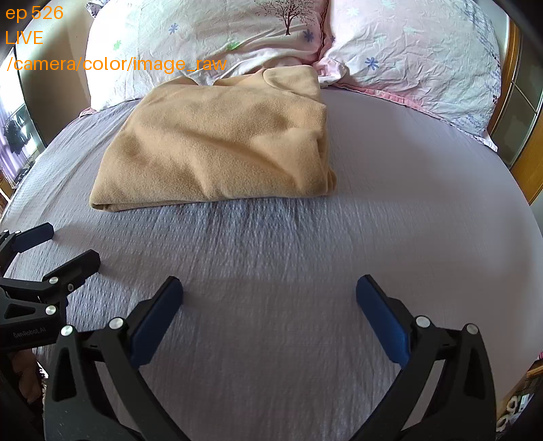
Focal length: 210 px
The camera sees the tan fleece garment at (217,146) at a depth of 12cm.
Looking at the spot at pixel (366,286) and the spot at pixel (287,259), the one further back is the spot at pixel (287,259).
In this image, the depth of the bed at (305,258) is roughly 12cm.
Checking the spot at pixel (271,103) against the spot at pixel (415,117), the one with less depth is the spot at pixel (271,103).
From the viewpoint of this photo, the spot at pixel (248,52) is 25cm away.
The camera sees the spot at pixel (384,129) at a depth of 23cm.
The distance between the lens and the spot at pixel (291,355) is 9cm.
